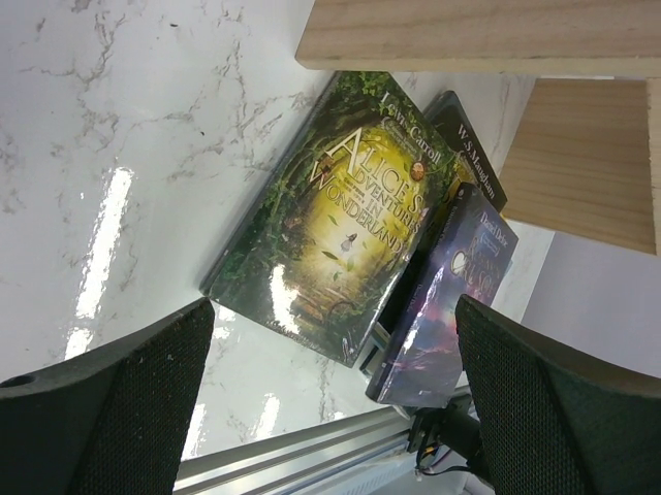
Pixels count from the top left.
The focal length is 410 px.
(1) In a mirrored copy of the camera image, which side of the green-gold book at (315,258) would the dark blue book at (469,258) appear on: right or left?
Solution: left
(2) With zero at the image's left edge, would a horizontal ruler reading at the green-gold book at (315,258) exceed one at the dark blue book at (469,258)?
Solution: no
